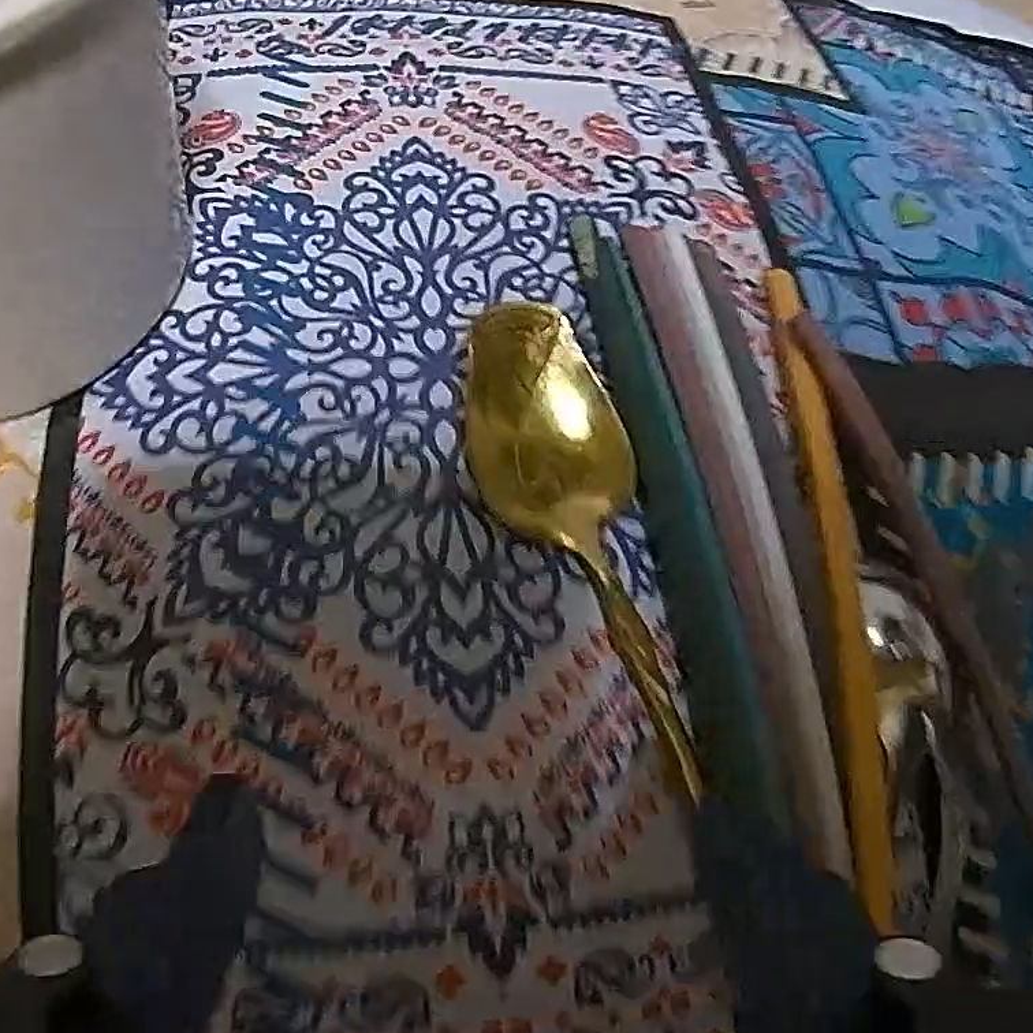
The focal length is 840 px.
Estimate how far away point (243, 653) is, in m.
0.15
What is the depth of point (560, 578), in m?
0.16
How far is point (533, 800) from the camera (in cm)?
14.3
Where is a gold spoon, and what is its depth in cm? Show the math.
Location: (547, 442)
Edge pixels: (480, 316), (687, 731)
Size in the image = sqrt((687 - 480)^2 + (731 - 316)^2) = 464 px
True size ≈ 8.8 cm
Distance = focal length * true size / size in the image = 840 * 8.8 / 464 = 15.9 cm
